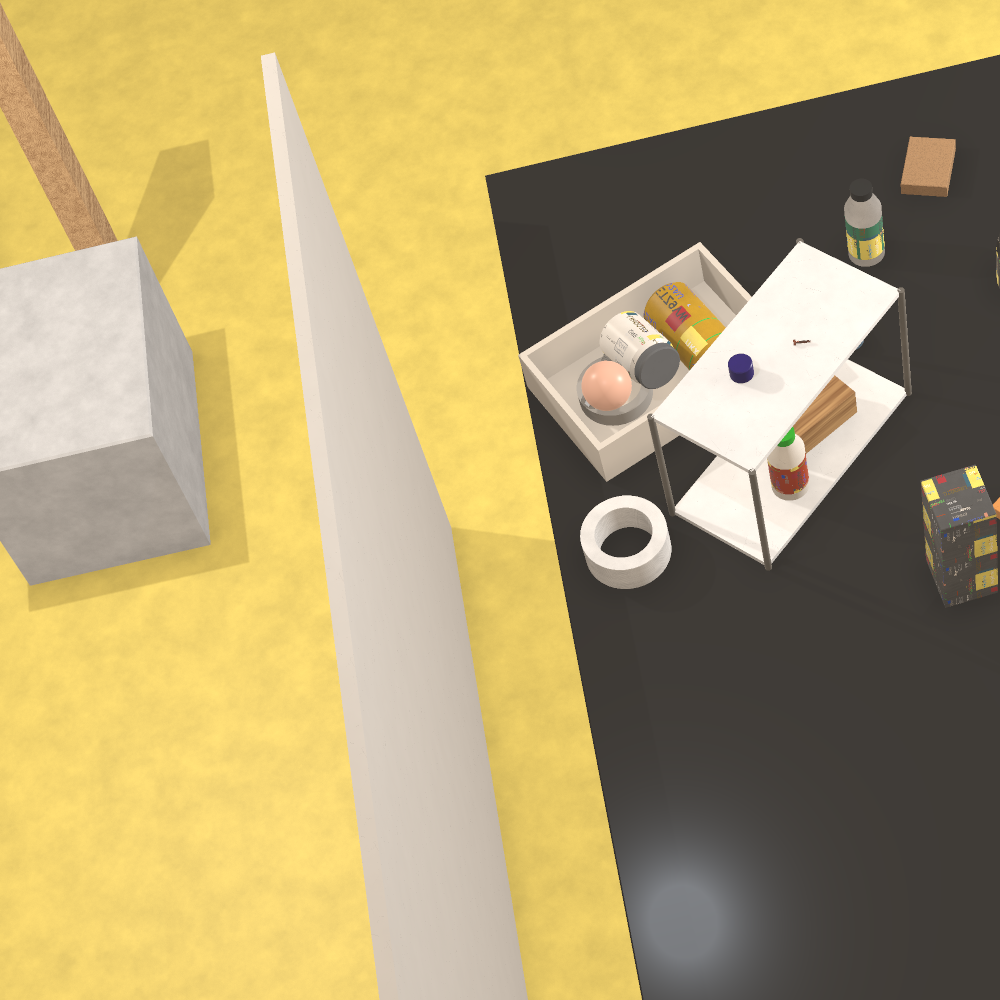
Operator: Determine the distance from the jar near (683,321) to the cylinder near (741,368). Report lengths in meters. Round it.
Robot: 0.3
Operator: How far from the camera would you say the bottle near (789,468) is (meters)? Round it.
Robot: 3.1
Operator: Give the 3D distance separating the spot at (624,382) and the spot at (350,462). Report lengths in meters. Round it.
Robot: 0.4
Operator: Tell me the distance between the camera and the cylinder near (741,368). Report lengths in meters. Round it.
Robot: 3.0
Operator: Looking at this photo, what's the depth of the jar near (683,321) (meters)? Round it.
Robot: 3.3
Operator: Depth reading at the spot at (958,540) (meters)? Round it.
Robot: 2.9
